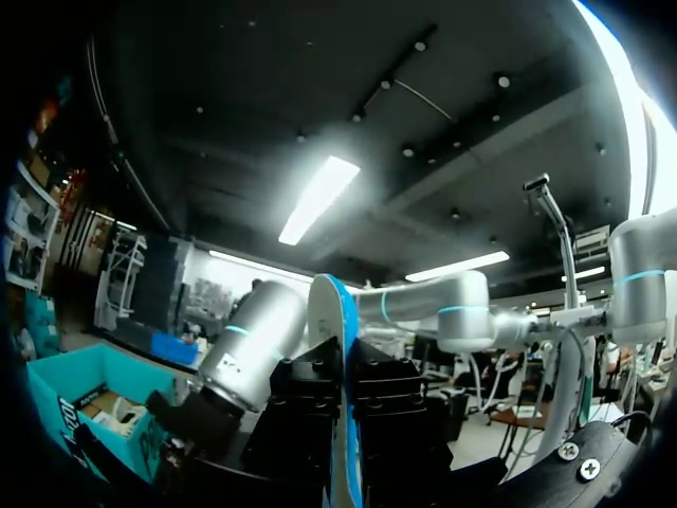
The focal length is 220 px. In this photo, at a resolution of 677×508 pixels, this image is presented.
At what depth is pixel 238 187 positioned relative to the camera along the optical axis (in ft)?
9.270

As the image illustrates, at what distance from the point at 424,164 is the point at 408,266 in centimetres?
279.2

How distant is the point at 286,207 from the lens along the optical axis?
3.213 meters

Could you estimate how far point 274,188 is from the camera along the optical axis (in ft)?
9.229

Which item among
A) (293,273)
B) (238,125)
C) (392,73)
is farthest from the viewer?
(293,273)

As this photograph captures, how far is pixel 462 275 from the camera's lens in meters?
0.450

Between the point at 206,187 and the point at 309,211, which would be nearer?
the point at 309,211

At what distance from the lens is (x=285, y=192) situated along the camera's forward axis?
2.851 metres

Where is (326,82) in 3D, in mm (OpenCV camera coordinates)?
(-153, -1451, 1390)

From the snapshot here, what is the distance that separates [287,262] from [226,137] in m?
3.097

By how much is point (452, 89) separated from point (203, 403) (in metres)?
2.103

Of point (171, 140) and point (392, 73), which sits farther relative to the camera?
point (171, 140)

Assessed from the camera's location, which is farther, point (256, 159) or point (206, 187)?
point (206, 187)

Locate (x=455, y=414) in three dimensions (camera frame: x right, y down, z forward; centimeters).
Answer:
(104.9, 146.3, 156.6)

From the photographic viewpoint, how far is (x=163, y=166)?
7.615 feet

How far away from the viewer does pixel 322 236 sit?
3900mm

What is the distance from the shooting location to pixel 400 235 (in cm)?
349.5

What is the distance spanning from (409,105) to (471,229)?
2.162 m

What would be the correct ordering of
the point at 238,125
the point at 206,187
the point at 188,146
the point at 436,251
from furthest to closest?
1. the point at 436,251
2. the point at 206,187
3. the point at 188,146
4. the point at 238,125

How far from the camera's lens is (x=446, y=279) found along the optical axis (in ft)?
1.519

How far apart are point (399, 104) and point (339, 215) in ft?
6.362

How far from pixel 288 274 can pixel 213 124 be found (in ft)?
11.996

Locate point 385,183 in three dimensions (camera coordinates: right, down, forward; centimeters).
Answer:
(47.5, -90.3, 249.8)
